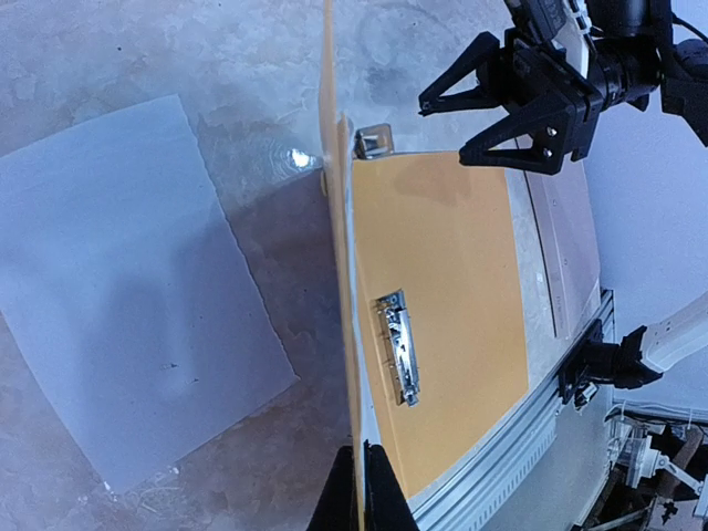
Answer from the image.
What's the 3D distance pixel (678, 424) to pixel (139, 403) in centimeters?

96.4

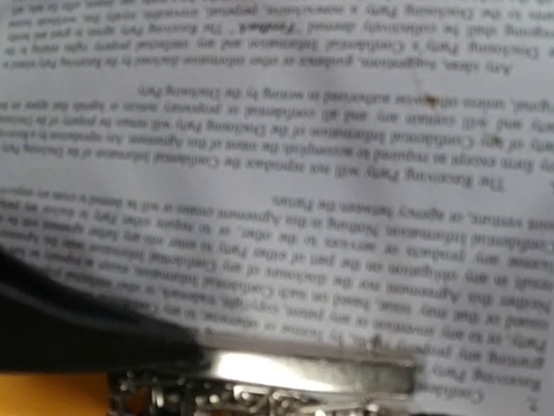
What's the 3D distance pixel (168, 361) to pixel (334, 410) in centimeters?

3.9

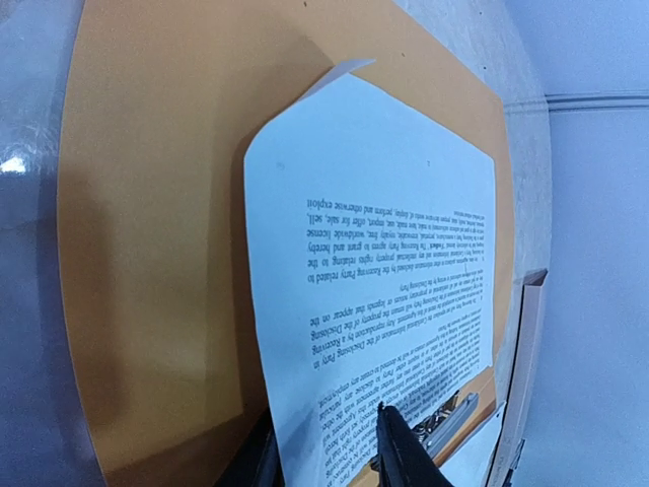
What's the 3D distance pixel (416, 294) to pixel (168, 442) in centimeters?

11.8

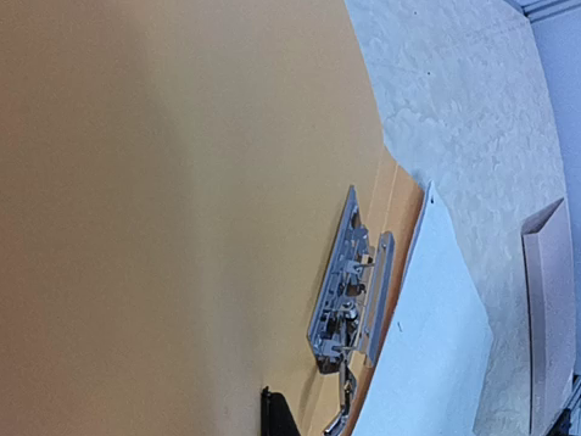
What's the 3D distance pixel (424, 113) to pixel (546, 172) in centimeters?

35.6

